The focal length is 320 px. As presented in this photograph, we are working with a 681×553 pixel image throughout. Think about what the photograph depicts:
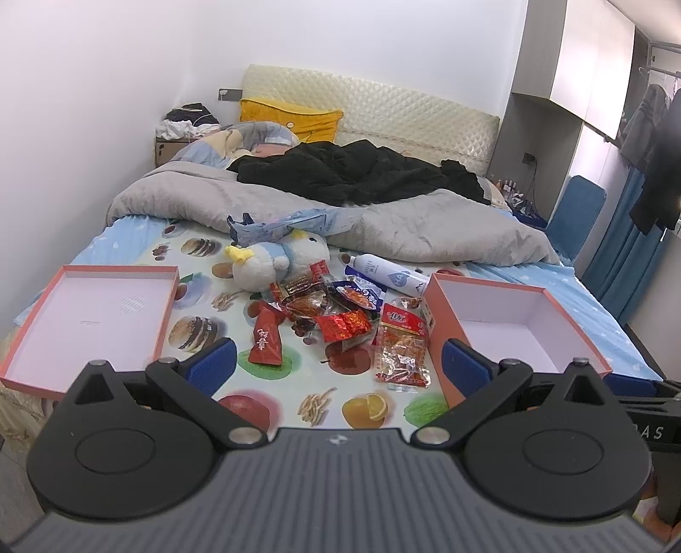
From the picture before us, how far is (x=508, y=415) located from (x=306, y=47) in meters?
2.352

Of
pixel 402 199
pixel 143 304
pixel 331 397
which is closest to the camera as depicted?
pixel 331 397

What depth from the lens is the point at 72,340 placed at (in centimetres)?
42.2

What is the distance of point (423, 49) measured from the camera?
1.810 metres

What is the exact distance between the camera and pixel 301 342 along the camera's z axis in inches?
22.72

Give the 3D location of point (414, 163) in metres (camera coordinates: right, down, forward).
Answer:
(0.323, -0.445, 1.299)

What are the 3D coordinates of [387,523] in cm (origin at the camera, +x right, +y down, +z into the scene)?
(0.7, 4.0, 3.7)

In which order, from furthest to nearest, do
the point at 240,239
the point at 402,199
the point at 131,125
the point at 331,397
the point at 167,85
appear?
1. the point at 167,85
2. the point at 131,125
3. the point at 402,199
4. the point at 240,239
5. the point at 331,397

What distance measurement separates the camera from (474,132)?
2.040 m

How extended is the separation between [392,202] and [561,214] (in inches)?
62.38

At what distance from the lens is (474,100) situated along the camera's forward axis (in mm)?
1979

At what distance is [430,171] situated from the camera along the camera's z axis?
1.175m

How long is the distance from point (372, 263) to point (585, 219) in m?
1.761

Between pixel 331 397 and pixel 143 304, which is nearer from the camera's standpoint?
pixel 331 397

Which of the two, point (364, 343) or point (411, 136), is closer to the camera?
point (364, 343)

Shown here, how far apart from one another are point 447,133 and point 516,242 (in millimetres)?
1353

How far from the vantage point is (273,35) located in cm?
175.6

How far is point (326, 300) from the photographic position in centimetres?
64.3

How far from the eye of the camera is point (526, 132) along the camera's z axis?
2.016 m

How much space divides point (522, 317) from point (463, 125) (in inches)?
69.83

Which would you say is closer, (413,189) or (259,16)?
(413,189)

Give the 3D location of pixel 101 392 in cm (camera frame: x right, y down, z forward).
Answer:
(-7.2, 3.8, 7.1)

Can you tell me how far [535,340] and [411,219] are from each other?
0.531m
